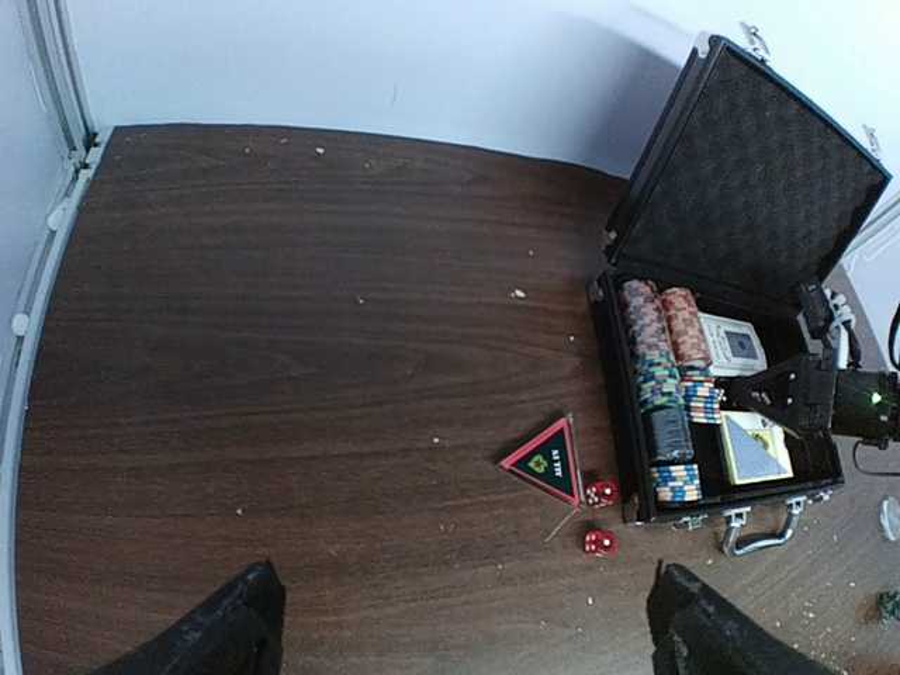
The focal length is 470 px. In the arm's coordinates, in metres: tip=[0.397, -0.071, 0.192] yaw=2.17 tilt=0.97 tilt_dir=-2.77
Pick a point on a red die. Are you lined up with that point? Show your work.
Red die: pixel (598, 542)
Where the gripper would land if lowered straight down: (368, 592)
Offset right in the image ~ 0.152 m
Offset up in the image ~ 0.033 m
Image right, in the arm's axes = (cos(yaw), sin(yaw)) = (cos(2.17), sin(2.17)) = (-0.564, 0.826)
Image up, in the arm's axes = (-sin(yaw), cos(yaw)) = (-0.826, -0.564)
Move = offset right * image right + offset up * image up = 0.152 * (-0.564, 0.826) + 0.033 * (-0.826, -0.564) = (-0.113, 0.107) m
Target = tip + move = (0.397, -0.071) + (-0.113, 0.107) = (0.284, 0.036) m
Length of the move = sqrt((-0.113)**2 + 0.107**2) = 0.156 m
Lined up (within 0.02 m)? 0.156 >= 0.02, so no
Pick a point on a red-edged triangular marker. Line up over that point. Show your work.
Red-edged triangular marker: pixel (544, 463)
Where the gripper would land if lowered straight down: (368, 592)
Offset right in the image ~ 0.113 m
Offset up in the image ~ 0.087 m
Image right, in the arm's axes = (cos(yaw), sin(yaw)) = (cos(2.17), sin(2.17)) = (-0.564, 0.826)
Image up, in the arm's axes = (-sin(yaw), cos(yaw)) = (-0.826, -0.564)
Move = offset right * image right + offset up * image up = 0.113 * (-0.564, 0.826) + 0.087 * (-0.826, -0.564) = (-0.136, 0.044) m
Target = tip + move = (0.397, -0.071) + (-0.136, 0.044) = (0.261, -0.027) m
Length of the move = sqrt((-0.136)**2 + 0.044**2) = 0.143 m
Already lined up (within 0.02 m)? 0.143 >= 0.02, so no
